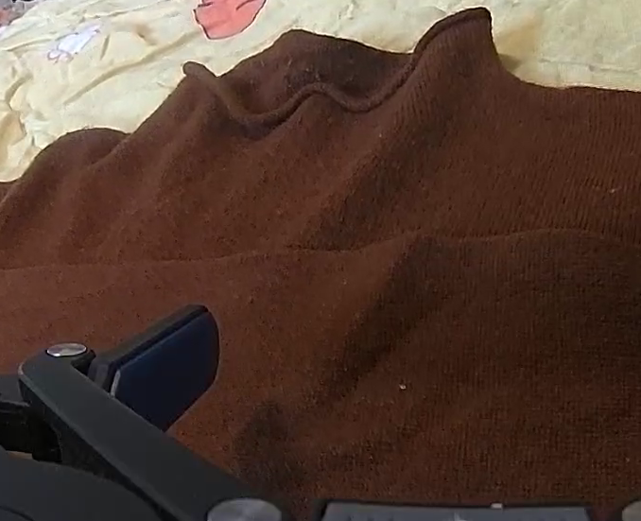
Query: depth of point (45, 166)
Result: 318 mm
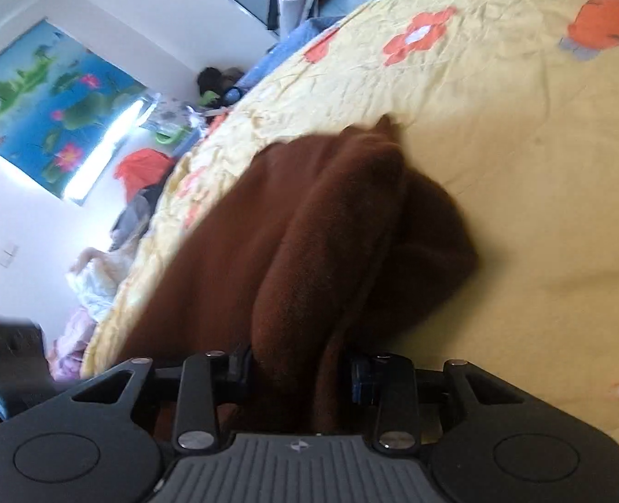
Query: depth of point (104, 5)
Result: 2156 mm
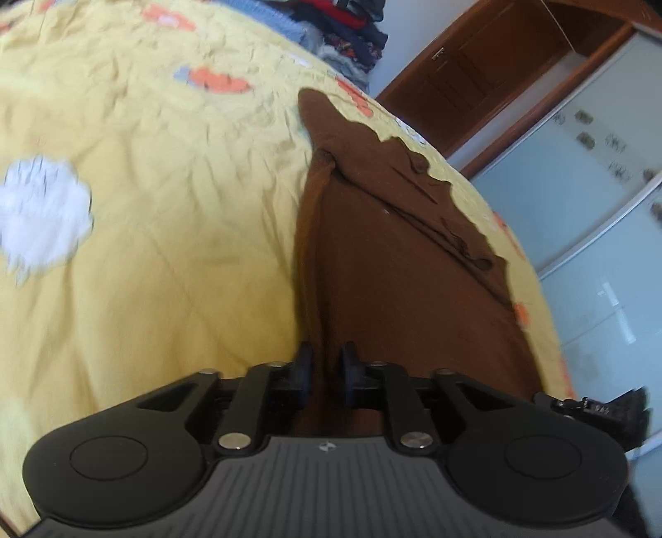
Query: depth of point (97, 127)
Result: 136 mm
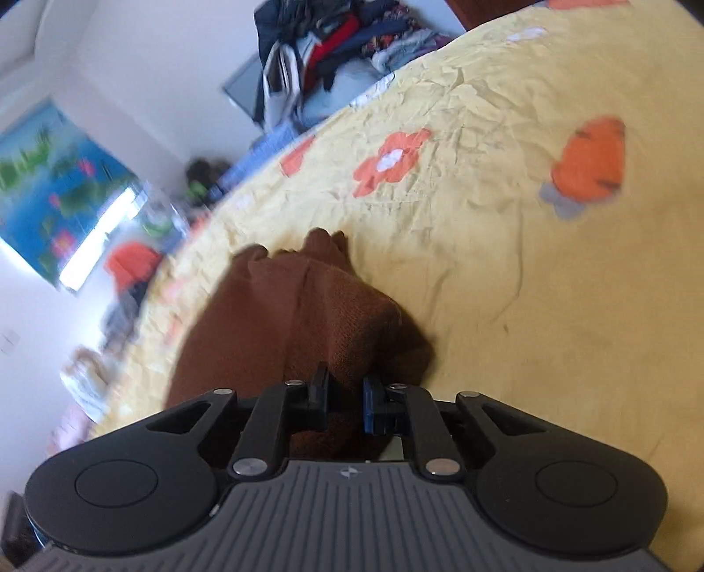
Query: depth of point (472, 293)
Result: 159 mm
